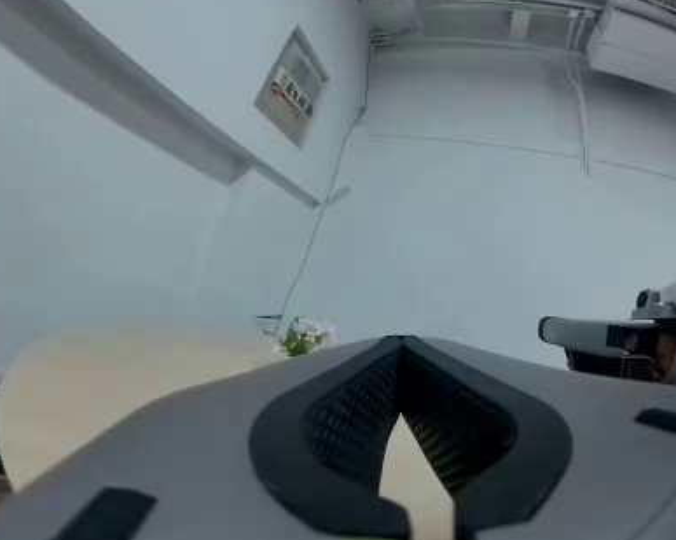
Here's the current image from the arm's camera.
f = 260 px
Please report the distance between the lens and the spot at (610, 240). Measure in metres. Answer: 1.13 meters
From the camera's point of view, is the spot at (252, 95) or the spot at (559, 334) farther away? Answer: The spot at (252, 95)
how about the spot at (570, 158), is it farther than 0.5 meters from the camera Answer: Yes
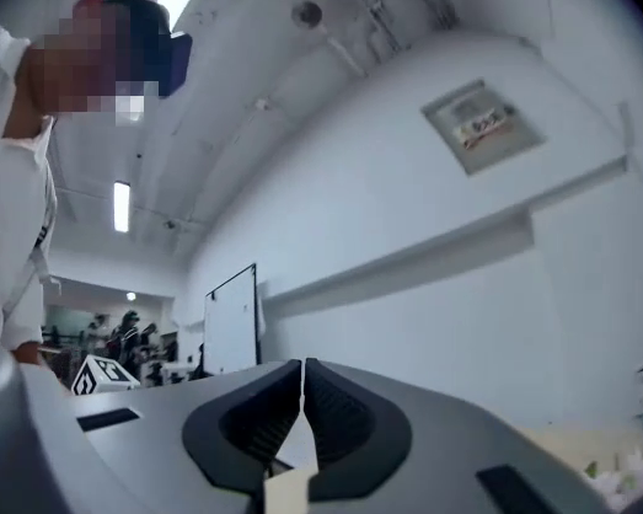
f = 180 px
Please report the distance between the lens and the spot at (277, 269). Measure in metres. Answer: 1.38 meters
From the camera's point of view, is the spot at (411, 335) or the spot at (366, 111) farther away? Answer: The spot at (366, 111)
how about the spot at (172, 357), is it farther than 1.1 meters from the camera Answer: Yes
